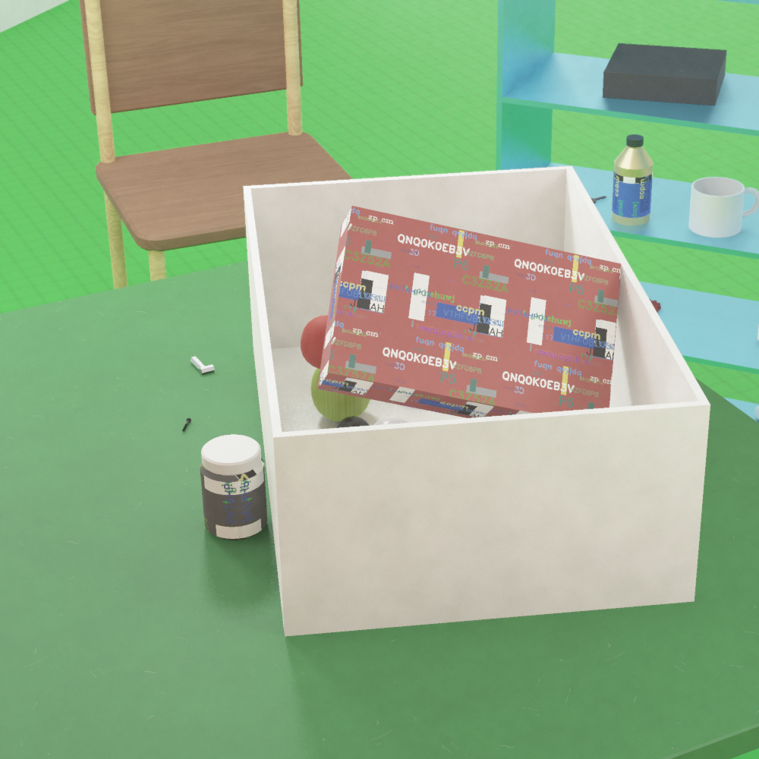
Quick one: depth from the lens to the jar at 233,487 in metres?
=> 1.75 m.
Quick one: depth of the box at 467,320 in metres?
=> 1.78 m.
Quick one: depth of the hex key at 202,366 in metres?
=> 2.11 m.
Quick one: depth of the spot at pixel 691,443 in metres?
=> 1.59 m.
